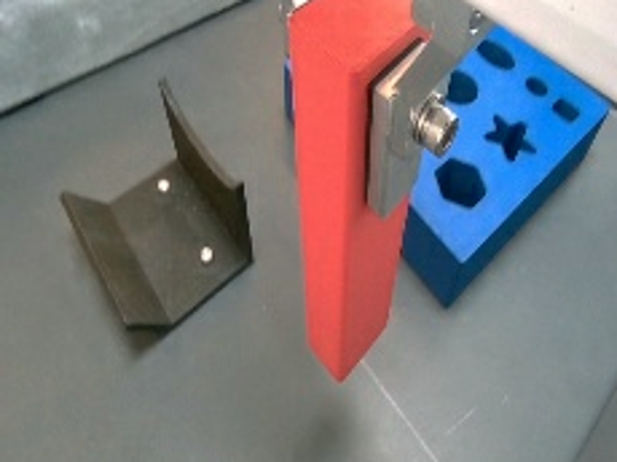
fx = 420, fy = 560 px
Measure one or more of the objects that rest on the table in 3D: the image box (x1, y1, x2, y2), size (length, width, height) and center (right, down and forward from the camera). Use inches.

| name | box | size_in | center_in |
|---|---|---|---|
| black plastic bracket | [62, 81, 252, 330] | [4.6, 4.1, 2.3] | [-4.8, -0.2, 13.7] |

